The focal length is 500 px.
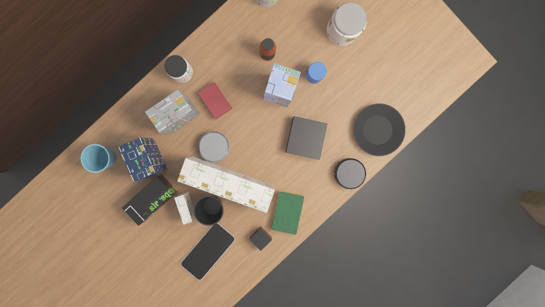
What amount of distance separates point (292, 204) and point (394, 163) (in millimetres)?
1115

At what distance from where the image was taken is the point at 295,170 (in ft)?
4.63

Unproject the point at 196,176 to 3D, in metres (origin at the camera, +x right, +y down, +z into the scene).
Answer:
(-0.190, 0.057, 1.253)

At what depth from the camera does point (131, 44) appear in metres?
2.19

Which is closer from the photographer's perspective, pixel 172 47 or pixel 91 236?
pixel 91 236

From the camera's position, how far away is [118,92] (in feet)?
7.65

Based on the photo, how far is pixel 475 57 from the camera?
55.85 inches

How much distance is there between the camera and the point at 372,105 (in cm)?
139.2

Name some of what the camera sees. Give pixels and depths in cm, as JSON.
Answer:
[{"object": "cube", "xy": [260, 238], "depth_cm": 136.9}, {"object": "plate", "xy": [379, 130], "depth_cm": 141.1}, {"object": "cup", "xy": [97, 158], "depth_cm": 138.5}, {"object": "jar", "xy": [178, 69], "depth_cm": 128.5}]

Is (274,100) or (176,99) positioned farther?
(274,100)

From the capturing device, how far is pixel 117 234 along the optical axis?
4.600 ft

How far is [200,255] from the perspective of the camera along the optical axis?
1.40 m

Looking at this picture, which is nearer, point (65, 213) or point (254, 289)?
point (65, 213)

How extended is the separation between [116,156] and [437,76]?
921 mm

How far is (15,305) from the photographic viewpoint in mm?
1399

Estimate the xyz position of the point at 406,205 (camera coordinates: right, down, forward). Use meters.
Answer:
(0.631, 0.245, 2.373)

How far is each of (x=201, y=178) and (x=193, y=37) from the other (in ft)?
1.35

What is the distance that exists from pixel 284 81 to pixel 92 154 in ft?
1.83
